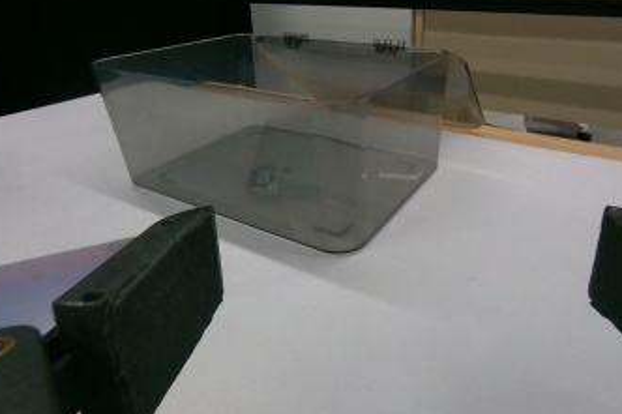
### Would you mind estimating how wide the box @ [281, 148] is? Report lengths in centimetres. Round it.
25cm

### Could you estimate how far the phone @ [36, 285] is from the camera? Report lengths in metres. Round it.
0.23m

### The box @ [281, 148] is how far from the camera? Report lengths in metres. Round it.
0.23m

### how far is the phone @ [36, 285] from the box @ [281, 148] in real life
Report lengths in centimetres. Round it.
16cm

